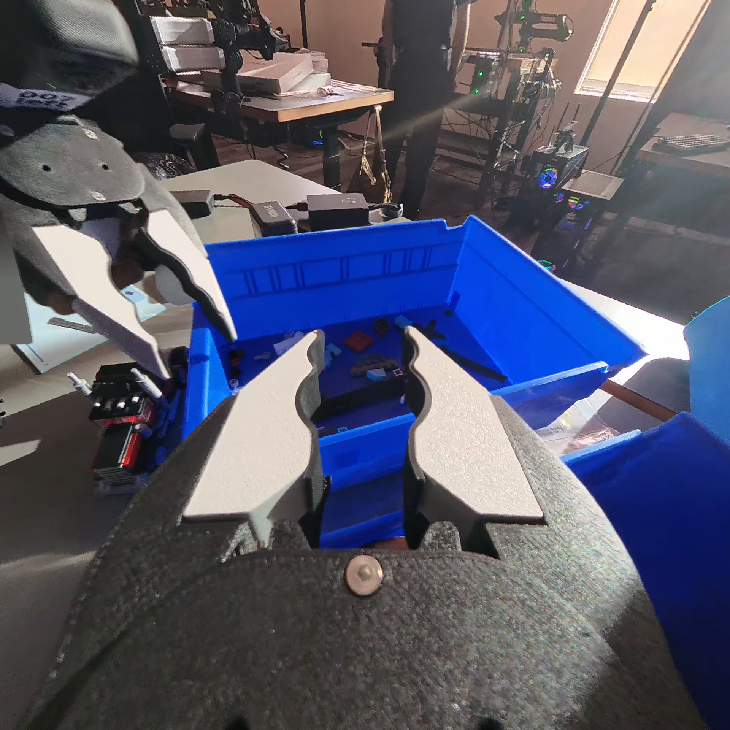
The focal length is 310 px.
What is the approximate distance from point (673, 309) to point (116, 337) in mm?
2528

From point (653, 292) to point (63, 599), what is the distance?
2657 mm

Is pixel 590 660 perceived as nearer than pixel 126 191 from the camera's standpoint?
Yes

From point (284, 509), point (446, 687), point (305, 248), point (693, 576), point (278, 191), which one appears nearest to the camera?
point (446, 687)

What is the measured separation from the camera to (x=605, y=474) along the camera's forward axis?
0.199m

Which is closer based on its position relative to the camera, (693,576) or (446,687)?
(446,687)

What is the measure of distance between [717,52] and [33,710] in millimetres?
3594

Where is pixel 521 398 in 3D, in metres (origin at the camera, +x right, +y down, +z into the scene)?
(0.092, 0.020, 0.180)

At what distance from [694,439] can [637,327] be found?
10.83 inches

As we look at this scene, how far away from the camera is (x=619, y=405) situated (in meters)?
0.292

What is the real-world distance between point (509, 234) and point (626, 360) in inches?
101.13

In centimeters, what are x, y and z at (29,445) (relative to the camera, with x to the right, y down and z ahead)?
(-26.9, 6.4, 24.5)

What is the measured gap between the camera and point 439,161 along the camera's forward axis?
3512mm

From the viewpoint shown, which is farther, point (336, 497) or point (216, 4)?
point (216, 4)

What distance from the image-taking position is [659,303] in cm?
181.6

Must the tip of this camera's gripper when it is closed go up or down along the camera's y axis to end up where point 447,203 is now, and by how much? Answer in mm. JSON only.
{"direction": "up", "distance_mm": 1440}

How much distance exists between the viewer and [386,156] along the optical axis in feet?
6.661

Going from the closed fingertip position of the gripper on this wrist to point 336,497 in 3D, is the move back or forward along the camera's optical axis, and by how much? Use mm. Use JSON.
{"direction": "forward", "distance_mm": 73}

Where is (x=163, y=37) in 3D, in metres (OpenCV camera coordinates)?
(-0.618, -1.004, 0.939)

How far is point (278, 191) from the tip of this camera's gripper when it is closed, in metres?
0.591

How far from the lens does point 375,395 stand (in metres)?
0.279

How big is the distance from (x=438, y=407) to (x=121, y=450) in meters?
0.223

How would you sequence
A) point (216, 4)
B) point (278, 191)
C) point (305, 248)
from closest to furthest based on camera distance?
point (305, 248) → point (278, 191) → point (216, 4)

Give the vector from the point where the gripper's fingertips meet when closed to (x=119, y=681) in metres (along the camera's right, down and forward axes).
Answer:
(-0.030, 0.056, -0.113)

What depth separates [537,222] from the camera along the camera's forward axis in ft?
7.831

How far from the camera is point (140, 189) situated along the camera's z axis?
206mm

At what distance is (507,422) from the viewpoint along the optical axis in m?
0.087
